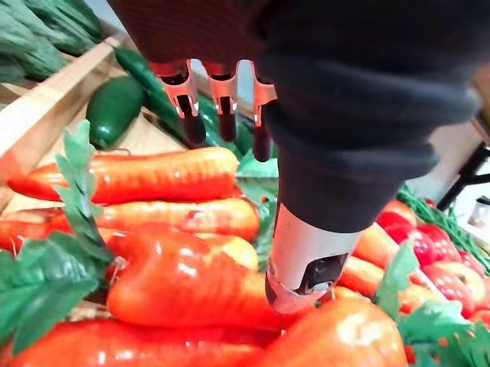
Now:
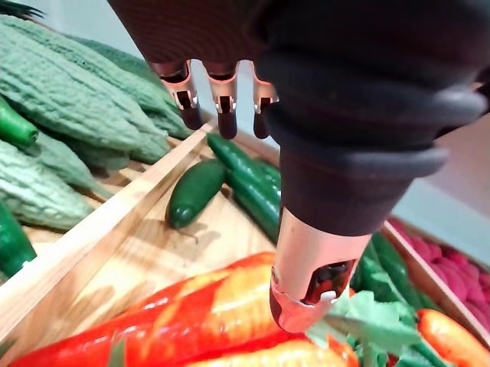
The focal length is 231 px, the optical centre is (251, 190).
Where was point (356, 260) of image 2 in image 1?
on the gripper
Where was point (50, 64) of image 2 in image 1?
out of view
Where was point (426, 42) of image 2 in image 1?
on the gripper
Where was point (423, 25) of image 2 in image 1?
on the gripper
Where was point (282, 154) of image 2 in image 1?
on the gripper
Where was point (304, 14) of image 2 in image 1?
on the gripper
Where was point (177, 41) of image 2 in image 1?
on the gripper
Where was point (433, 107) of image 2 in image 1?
on the gripper
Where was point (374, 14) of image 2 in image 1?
on the gripper
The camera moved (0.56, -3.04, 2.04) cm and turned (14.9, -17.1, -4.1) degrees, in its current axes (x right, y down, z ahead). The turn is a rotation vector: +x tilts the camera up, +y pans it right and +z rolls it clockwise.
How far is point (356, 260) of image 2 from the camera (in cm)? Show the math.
In image 1: it moves with the camera, so can't triangulate
Estimated depth ≈ 7.2 cm
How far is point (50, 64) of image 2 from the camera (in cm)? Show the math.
In image 1: out of view, so can't triangulate
Estimated depth ≈ 19.6 cm
